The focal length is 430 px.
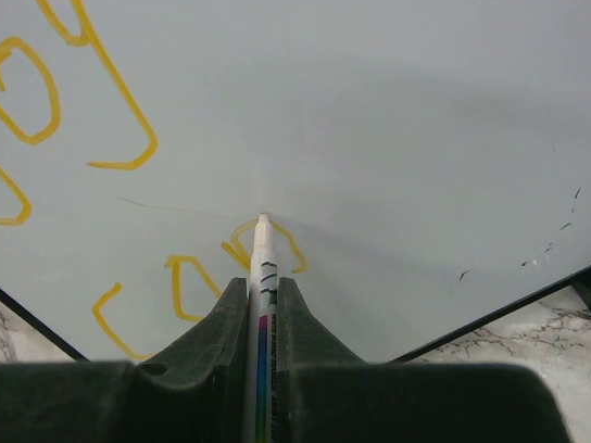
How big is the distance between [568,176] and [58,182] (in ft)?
0.726

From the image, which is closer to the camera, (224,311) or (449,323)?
(224,311)

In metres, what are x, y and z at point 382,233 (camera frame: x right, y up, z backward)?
(0.040, -0.006, -0.199)

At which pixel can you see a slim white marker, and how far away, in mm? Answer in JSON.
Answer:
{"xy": [262, 340], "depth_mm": 104}

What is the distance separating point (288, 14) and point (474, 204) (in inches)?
4.52

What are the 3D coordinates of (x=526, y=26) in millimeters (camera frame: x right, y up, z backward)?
(85, 72, -159)

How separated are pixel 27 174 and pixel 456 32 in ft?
0.577

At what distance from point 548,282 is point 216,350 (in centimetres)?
20.4

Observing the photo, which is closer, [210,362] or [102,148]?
[210,362]

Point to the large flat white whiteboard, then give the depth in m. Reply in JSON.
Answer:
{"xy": [401, 122], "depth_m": 0.172}

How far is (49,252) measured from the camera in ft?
0.620

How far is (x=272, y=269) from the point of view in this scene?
0.148 metres

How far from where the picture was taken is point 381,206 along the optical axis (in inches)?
7.52

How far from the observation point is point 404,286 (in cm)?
21.6

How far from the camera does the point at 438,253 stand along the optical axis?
0.680 ft

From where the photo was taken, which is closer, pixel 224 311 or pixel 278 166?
pixel 224 311

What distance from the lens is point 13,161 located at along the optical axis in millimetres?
167

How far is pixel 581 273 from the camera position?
0.732 feet

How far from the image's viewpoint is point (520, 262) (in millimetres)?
215
